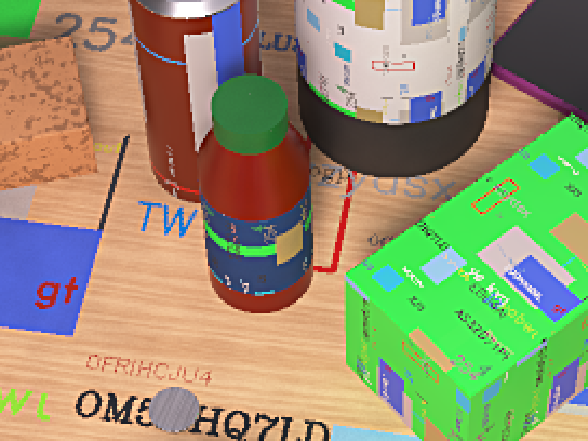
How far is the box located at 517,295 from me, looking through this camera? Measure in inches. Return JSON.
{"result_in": 31.5}
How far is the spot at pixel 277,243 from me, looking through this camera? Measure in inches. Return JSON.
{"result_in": 33.1}
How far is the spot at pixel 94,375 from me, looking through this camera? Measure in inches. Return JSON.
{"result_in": 34.1}
